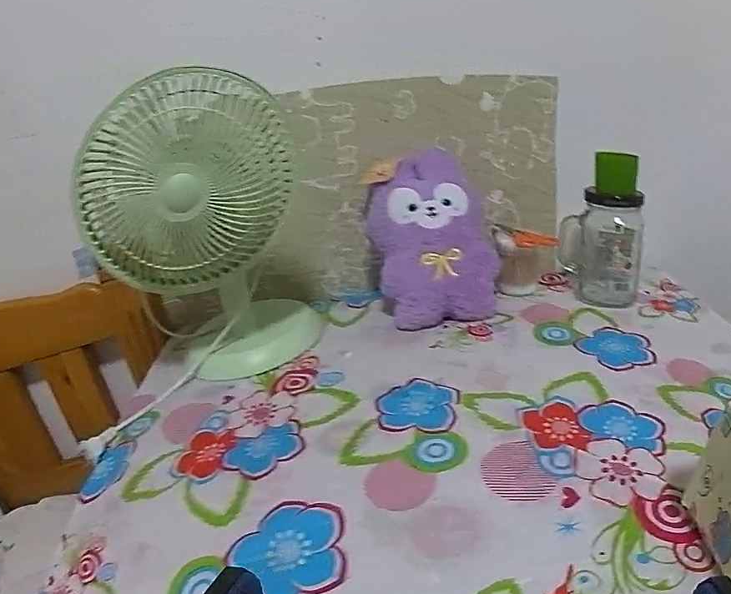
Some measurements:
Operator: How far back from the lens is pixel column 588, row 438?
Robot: 36.0 cm
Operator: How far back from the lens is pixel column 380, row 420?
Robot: 42.7 cm
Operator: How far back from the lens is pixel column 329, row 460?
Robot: 38.8 cm
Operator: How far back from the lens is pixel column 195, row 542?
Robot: 32.5 cm
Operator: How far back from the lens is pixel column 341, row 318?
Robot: 63.9 cm
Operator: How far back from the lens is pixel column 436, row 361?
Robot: 50.5 cm
